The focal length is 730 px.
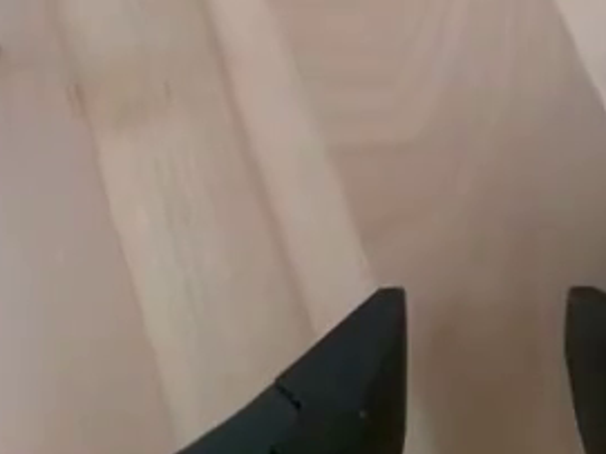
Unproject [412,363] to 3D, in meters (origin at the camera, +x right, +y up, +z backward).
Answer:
(0.019, -0.023, -0.125)

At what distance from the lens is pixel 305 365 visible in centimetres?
7.9

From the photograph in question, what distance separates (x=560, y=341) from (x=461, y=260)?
0.070 feet

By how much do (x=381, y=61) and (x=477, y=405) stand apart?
6.4 centimetres

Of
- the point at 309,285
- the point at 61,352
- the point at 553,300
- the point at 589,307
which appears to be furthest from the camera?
the point at 61,352

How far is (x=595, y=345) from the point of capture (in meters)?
0.090

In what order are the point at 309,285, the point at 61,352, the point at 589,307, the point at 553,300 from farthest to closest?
the point at 61,352 > the point at 309,285 > the point at 553,300 > the point at 589,307

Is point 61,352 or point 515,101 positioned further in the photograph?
point 61,352

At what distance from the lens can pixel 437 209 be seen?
126 mm

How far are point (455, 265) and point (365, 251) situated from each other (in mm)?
17

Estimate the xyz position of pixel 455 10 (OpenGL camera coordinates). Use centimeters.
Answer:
(2.8, 3.9, -12.8)

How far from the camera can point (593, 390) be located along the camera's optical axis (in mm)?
92

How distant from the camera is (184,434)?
5.66 inches

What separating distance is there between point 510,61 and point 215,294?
0.070 meters

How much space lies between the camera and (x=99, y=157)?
0.160m

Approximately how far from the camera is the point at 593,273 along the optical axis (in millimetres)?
113

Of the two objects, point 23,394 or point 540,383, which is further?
point 23,394

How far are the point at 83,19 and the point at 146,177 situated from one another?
0.040 m

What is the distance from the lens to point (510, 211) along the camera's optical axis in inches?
4.71

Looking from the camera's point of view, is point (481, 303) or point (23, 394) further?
point (23, 394)

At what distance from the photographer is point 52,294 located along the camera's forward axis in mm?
161

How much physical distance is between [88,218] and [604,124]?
10.5 centimetres

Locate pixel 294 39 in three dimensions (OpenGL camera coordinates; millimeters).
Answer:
(-1, 36, -142)
